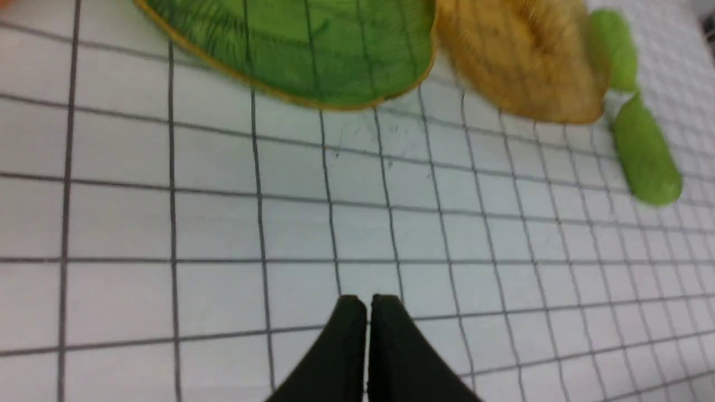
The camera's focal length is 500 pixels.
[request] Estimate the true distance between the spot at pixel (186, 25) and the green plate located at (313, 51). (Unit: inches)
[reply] about 3.5 in
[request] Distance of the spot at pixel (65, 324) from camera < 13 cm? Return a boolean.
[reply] false
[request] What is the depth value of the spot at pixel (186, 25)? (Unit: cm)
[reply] about 30.0 cm
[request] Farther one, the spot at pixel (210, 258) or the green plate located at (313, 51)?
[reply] the green plate located at (313, 51)
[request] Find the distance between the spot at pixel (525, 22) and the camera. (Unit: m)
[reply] about 0.522 m
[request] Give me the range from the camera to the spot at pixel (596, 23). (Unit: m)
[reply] about 0.542 m
